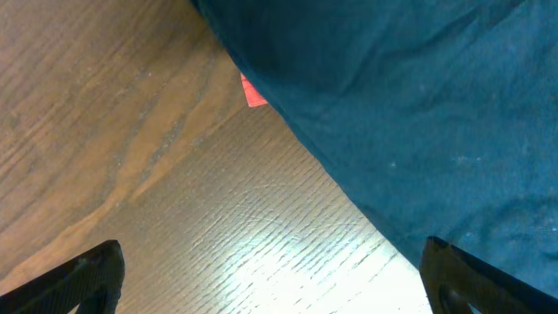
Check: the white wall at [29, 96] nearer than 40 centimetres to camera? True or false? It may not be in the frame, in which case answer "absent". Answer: absent
Where in the image can you see a navy garment? It may not be in the frame, in which case answer "absent". Answer: [421, 100]
depth from camera for the spot at [474, 192]
In cm, please. No need to be exact. Just the number. Answer: 22
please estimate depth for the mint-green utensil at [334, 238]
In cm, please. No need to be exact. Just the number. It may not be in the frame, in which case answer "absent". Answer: absent
